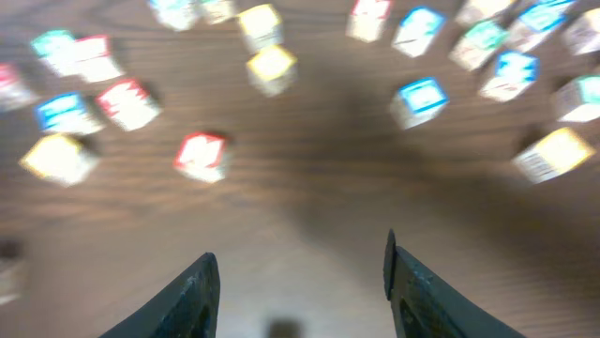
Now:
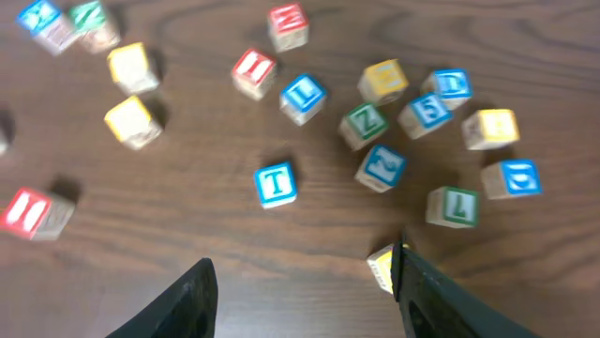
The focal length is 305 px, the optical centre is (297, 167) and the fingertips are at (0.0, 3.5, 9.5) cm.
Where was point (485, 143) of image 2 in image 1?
[596, 41]
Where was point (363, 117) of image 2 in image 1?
[479, 34]
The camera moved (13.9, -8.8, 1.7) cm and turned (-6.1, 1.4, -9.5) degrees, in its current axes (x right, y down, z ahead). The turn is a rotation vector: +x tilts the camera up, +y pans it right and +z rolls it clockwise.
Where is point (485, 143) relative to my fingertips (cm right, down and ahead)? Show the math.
Match in image 1: (596, 41)
Lens distortion: small
Without the rotation = (596, 41) rotated by (6.1, -1.4, 9.5) degrees = (613, 58)
Shift in x = 613 - 485 = 128 px
Pixels from centre = 613 - 297 = 316 px
Depth = (focal length · move right - pixels from centre · move ahead) / shift = (305 · 13.9 - 316 · 1.7) / 128 = (4239.5 - 537.2) / 128 = 3702.3 / 128 = 28.9 cm
Right of the camera ≈ 18.0 cm
Down from the camera ≈ -2.3 cm
From the fingertips = (right, down, depth) - fingertips = (18.0, -2.3, 28.9) - (0.0, 3.5, 9.5) = (18.0, -5.8, 19.4) cm
Between the fingers? no
